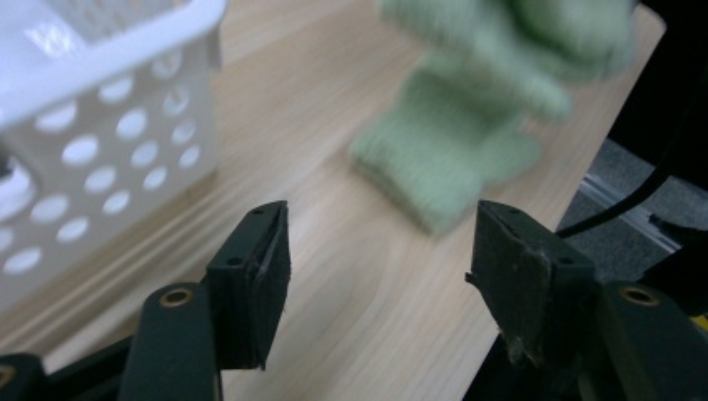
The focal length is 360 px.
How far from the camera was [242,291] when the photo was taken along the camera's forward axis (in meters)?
0.07

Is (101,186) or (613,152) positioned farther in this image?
(613,152)

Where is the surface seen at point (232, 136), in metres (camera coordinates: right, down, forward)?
(-0.059, -0.031, 0.175)

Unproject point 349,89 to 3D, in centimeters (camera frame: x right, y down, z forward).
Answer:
(-0.3, -6.4, 20.9)

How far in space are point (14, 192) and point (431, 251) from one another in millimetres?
145

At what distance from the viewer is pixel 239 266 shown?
0.214ft

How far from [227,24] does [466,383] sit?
0.740 feet

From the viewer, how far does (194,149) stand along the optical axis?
0.449 ft

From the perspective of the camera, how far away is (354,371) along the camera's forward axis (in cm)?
13.4

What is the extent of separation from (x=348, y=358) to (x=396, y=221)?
6.4cm

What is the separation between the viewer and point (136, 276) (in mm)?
134

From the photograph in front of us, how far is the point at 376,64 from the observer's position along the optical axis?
0.739 ft

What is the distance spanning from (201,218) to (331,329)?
7.0 centimetres

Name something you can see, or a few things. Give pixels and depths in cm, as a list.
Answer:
- cloth (468, 142): 19.2 cm

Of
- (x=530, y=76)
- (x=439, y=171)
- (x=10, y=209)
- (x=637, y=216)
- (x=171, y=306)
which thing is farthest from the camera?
(x=637, y=216)

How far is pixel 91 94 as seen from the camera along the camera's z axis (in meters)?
0.09

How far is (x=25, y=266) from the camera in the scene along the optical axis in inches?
4.37
